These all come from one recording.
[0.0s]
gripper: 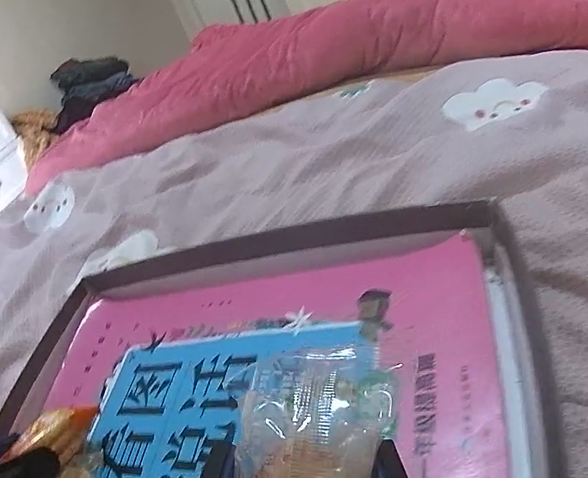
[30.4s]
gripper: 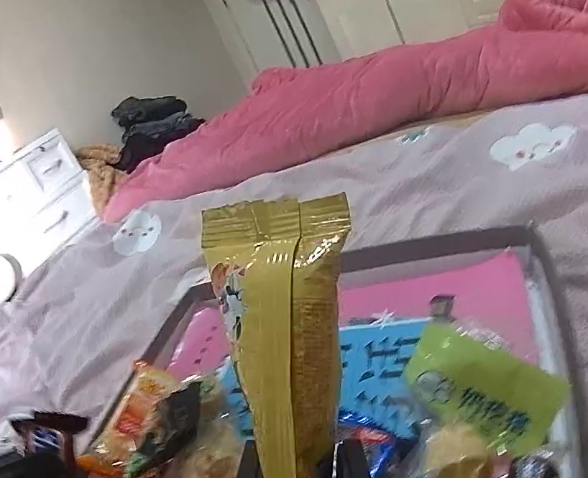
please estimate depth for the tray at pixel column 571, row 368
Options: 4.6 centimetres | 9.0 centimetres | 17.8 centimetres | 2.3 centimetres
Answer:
17.8 centimetres
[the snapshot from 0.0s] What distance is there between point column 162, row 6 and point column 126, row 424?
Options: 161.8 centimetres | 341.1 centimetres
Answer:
341.1 centimetres
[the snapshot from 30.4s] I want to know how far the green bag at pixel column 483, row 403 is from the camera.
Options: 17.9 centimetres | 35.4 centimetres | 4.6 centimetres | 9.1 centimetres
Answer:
17.9 centimetres
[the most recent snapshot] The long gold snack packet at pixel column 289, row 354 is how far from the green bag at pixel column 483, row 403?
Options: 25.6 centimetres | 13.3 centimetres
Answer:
13.3 centimetres
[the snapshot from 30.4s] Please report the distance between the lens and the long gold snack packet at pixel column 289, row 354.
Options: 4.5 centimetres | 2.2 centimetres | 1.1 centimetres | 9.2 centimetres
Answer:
9.2 centimetres
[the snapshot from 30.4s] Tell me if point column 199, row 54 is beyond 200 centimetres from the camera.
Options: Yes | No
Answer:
Yes
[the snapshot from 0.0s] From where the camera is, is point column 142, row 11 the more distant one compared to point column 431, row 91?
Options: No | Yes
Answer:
Yes
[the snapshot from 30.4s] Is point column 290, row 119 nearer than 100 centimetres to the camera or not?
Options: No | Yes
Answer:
Yes
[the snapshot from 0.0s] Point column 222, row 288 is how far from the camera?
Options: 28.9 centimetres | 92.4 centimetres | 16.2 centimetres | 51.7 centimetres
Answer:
28.9 centimetres
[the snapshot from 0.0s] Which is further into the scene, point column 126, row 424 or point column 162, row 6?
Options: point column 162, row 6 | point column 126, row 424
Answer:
point column 162, row 6
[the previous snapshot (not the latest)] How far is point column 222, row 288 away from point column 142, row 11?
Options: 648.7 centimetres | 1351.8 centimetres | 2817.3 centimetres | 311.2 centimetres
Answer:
311.2 centimetres
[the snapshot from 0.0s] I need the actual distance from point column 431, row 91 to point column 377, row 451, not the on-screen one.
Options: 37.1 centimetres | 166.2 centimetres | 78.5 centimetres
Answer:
37.1 centimetres
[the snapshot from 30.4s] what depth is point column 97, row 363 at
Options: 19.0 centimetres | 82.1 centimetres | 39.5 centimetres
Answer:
39.5 centimetres
